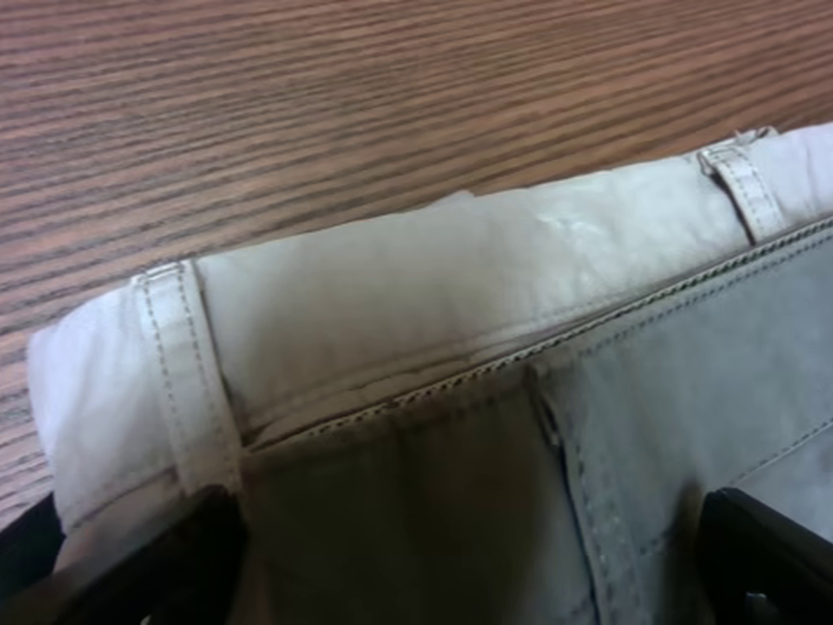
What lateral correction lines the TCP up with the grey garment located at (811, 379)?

0.072 m to the right

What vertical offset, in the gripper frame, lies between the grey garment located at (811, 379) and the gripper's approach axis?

0.009 m up

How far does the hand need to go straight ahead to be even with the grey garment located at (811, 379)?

Roughly 0.030 m

